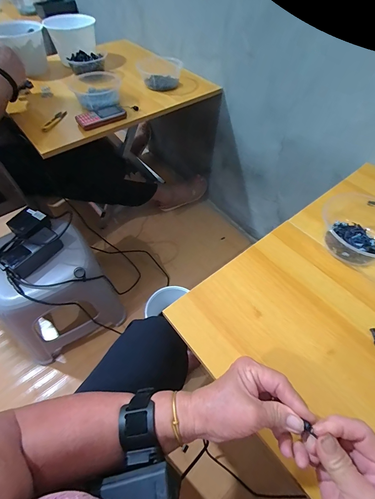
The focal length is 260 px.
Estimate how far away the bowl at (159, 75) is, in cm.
84.6
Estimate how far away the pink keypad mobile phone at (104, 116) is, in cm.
70.2
